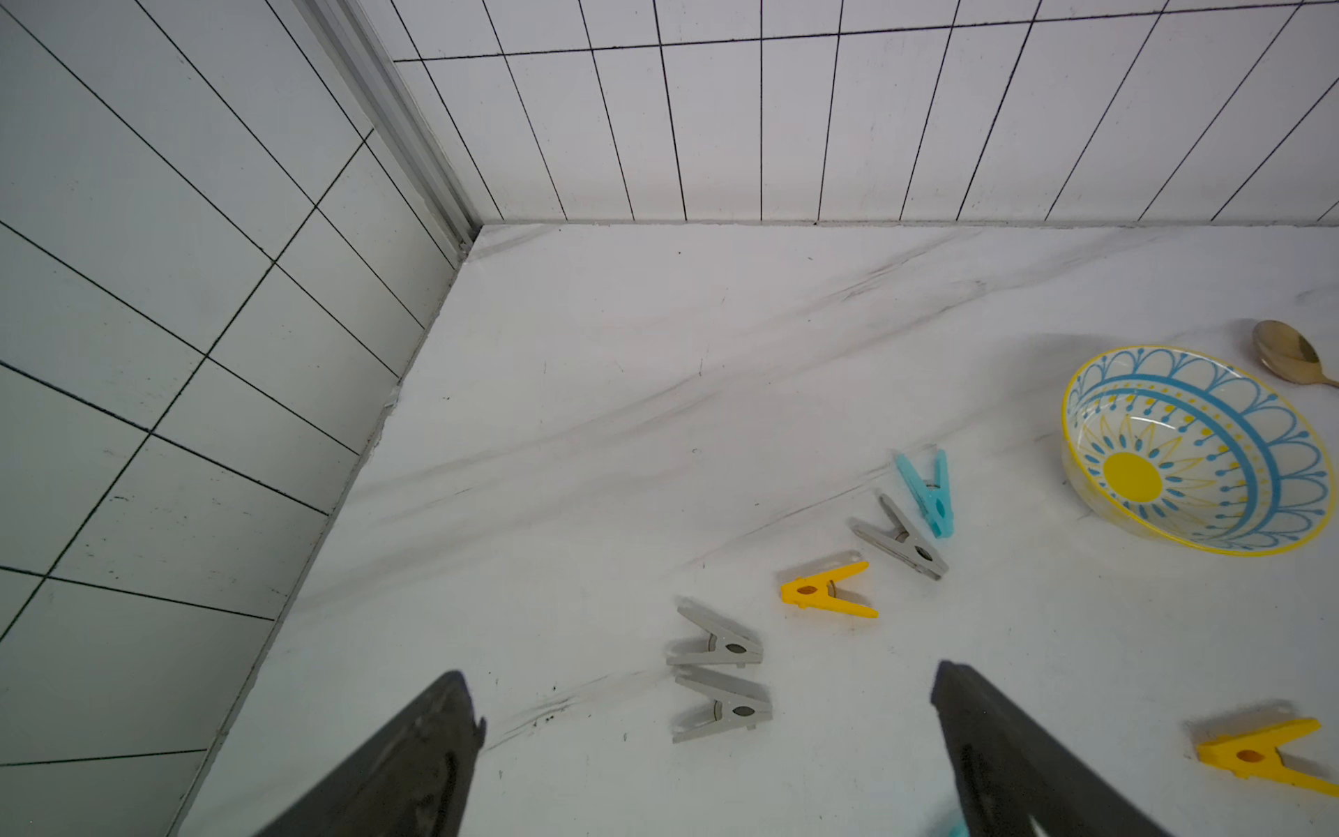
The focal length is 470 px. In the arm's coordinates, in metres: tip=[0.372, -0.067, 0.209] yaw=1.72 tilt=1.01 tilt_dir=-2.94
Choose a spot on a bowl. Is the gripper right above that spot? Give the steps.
Bowl: pixel (1197, 460)
Where the gripper would land: (717, 706)
Error right in the image ~ 0.296 m
Error up in the image ~ 0.121 m
Image right, in the arm's axes = (cos(yaw), sin(yaw)) = (cos(1.72), sin(1.72)) = (-0.149, 0.989)
Image up, in the arm's axes = (-sin(yaw), cos(yaw)) = (-0.989, -0.149)
Move = error right * image right + error up * image up = 0.296 * (-0.149, 0.989) + 0.121 * (-0.989, -0.149) = (-0.164, 0.275) m
Goal = tip + move = (0.372, -0.067) + (-0.164, 0.275) = (0.208, 0.208) m
Distance to move = sqrt((-0.164)**2 + 0.275**2) = 0.320 m
Lined up (within 0.02 m)? 0.320 >= 0.02, so no
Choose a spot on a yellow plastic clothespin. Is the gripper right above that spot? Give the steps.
Yellow plastic clothespin: pixel (1243, 754)
Where the gripper would land: (717, 706)
Error right in the image ~ 0.256 m
Error up in the image ~ -0.020 m
Image right, in the arm's axes = (cos(yaw), sin(yaw)) = (cos(1.72), sin(1.72)) = (-0.149, 0.989)
Image up, in the arm's axes = (-sin(yaw), cos(yaw)) = (-0.989, -0.149)
Move = error right * image right + error up * image up = 0.256 * (-0.149, 0.989) + (-0.020) * (-0.989, -0.149) = (-0.018, 0.256) m
Goal = tip + move = (0.372, -0.067) + (-0.018, 0.256) = (0.354, 0.189) m
Distance to move = sqrt((-0.018)**2 + 0.256**2) = 0.257 m
Lined up (within 0.02 m)? 0.257 >= 0.02, so no
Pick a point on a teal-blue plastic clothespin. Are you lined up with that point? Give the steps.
Teal-blue plastic clothespin: pixel (932, 498)
Where the gripper would land: (717, 706)
Error right in the image ~ 0.140 m
Error up in the image ~ 0.107 m
Image right, in the arm's axes = (cos(yaw), sin(yaw)) = (cos(1.72), sin(1.72)) = (-0.149, 0.989)
Image up, in the arm's axes = (-sin(yaw), cos(yaw)) = (-0.989, -0.149)
Move = error right * image right + error up * image up = 0.140 * (-0.149, 0.989) + 0.107 * (-0.989, -0.149) = (-0.127, 0.123) m
Goal = tip + move = (0.372, -0.067) + (-0.127, 0.123) = (0.245, 0.056) m
Distance to move = sqrt((-0.127)**2 + 0.123**2) = 0.177 m
Lined up (within 0.02 m)? 0.177 >= 0.02, so no
